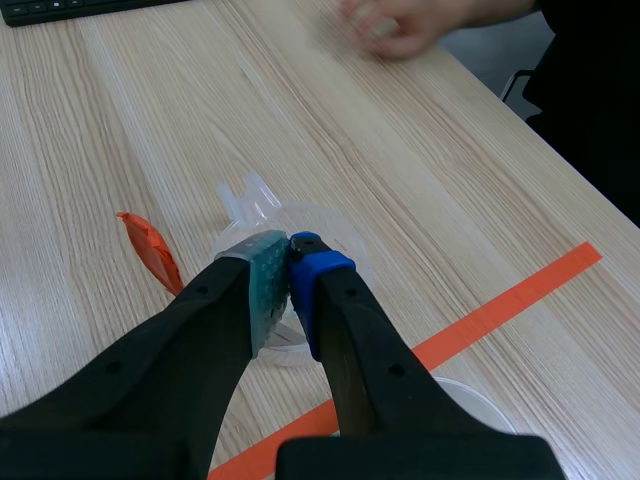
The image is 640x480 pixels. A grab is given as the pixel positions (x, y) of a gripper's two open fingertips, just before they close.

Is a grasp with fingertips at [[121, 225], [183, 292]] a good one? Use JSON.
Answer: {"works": true}

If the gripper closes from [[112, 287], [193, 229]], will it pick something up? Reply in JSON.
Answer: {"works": true}

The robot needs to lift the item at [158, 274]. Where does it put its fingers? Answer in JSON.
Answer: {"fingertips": [[125, 275], [180, 237]]}

